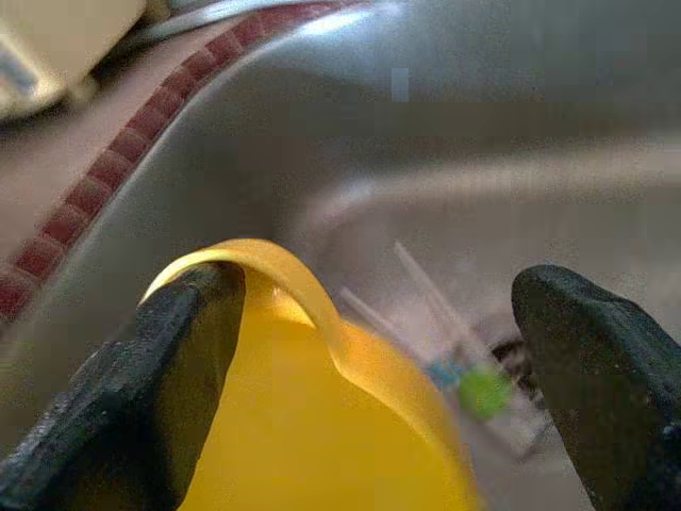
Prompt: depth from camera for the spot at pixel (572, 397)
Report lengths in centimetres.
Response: Approximately 7.6 cm.

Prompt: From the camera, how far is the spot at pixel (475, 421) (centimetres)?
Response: Close to 22.9 cm.

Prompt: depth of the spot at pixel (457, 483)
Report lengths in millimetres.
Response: 91 mm.

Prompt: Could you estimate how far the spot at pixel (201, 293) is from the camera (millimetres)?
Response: Approximately 77 mm.

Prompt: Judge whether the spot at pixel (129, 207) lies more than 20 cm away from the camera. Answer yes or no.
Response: Yes.

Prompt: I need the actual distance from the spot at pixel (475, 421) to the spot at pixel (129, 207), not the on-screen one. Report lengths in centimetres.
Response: Looks like 22.5 cm.

